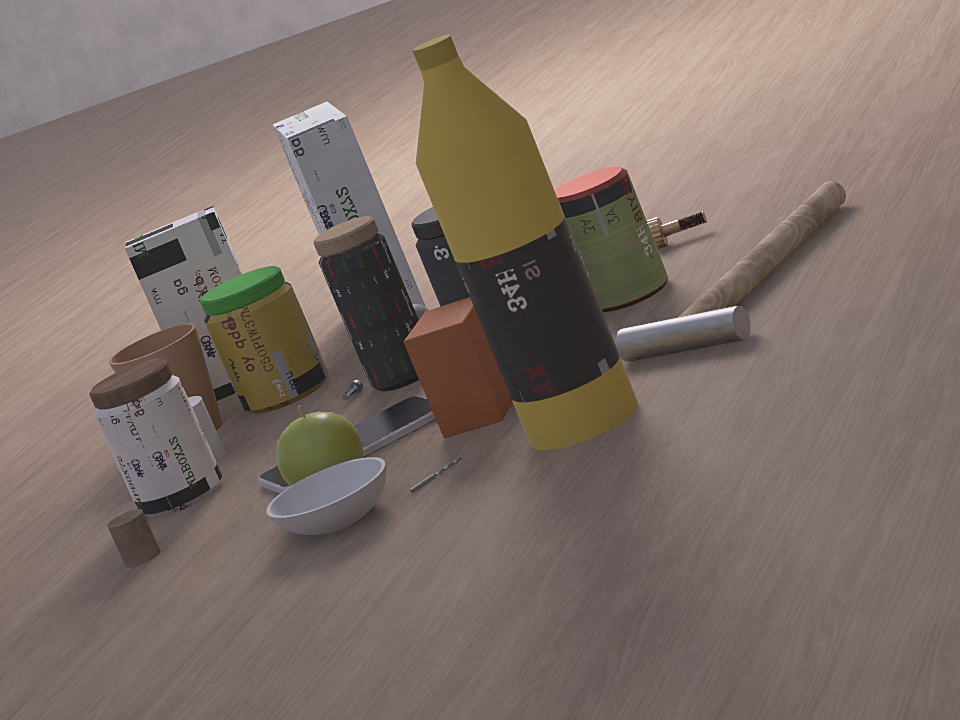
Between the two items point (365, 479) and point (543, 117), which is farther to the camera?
point (543, 117)

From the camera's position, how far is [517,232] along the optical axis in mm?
1764

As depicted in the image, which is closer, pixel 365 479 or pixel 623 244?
pixel 365 479

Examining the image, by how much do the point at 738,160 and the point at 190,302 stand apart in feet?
1.90

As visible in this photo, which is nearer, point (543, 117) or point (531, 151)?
point (531, 151)

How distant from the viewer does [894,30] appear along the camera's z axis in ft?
9.20

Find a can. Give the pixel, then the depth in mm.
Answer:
(612,237), 2094 mm

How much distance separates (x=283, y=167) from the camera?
141.83 inches

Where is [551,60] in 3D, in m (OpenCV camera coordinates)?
(0.105, -0.440, 3.577)

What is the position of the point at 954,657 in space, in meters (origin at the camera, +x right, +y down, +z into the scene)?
(0.241, 0.151, 1.235)

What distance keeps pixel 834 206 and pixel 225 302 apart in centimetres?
55.7

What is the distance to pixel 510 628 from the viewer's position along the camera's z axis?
59.36 inches

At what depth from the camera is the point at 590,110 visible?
3072 mm

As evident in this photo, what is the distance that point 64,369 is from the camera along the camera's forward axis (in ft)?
9.22

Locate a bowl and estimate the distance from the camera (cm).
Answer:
(330, 497), 188.3 cm

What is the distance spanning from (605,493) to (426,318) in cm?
34.6

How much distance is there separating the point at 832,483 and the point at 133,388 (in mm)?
711

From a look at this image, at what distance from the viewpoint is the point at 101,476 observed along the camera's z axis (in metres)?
2.27

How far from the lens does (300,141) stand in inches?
91.07
